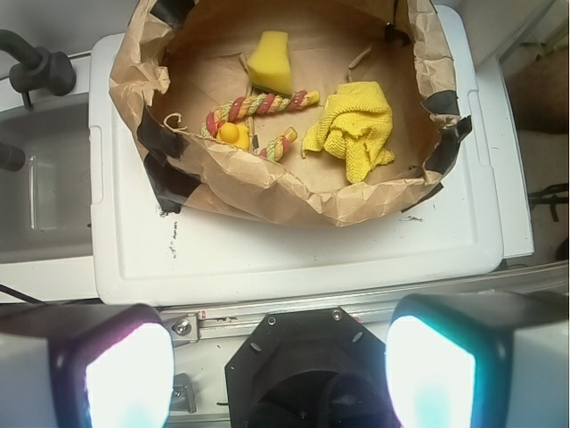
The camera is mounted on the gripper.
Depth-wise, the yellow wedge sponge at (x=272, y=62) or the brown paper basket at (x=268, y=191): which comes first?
The brown paper basket
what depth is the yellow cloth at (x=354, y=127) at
25.6 centimetres
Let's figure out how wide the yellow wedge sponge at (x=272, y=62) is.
3.8 centimetres
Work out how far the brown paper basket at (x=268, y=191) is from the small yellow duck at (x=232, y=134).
11.5 centimetres
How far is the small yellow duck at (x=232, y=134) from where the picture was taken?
27.5 centimetres
